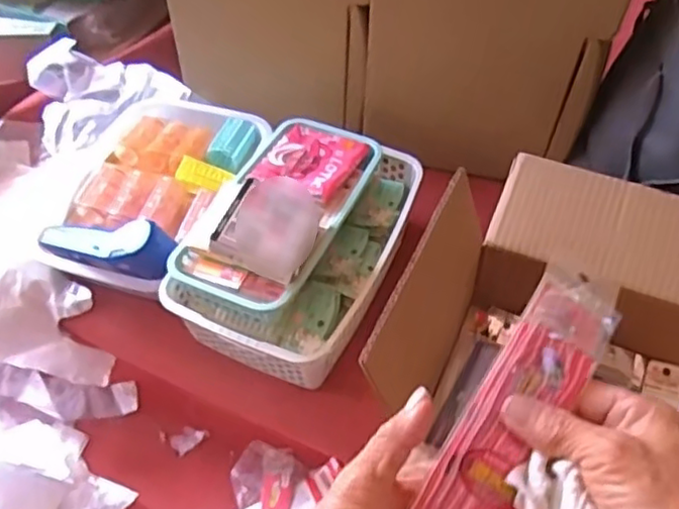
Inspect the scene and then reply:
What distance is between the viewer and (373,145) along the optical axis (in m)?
0.769

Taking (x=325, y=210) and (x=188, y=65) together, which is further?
(x=188, y=65)

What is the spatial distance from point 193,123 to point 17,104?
326 millimetres

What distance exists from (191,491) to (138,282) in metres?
0.275

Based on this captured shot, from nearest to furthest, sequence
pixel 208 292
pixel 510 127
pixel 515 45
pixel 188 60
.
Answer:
pixel 208 292, pixel 515 45, pixel 510 127, pixel 188 60

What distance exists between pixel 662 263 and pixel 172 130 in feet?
2.012

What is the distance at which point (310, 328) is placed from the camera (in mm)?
683

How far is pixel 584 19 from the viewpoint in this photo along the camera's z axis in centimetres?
68.3

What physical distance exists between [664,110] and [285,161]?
405 millimetres

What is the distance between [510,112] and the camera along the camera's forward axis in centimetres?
81.1

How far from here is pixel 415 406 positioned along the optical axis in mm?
305

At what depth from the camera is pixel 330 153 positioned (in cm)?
75.3

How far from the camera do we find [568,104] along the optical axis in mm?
767

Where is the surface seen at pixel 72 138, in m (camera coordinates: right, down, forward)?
(-0.379, -0.165, 0.945)

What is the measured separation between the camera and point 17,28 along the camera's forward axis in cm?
110.4

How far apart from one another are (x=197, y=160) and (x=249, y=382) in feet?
0.958

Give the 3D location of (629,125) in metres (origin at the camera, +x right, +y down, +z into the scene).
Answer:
(0.318, -0.141, 0.712)

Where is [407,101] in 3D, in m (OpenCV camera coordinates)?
(0.089, -0.199, 0.850)

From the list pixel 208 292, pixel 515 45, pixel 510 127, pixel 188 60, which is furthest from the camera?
pixel 188 60

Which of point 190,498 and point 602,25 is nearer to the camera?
point 602,25

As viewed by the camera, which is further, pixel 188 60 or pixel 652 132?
pixel 188 60

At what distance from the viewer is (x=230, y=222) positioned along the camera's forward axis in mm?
640

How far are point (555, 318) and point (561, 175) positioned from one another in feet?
1.170
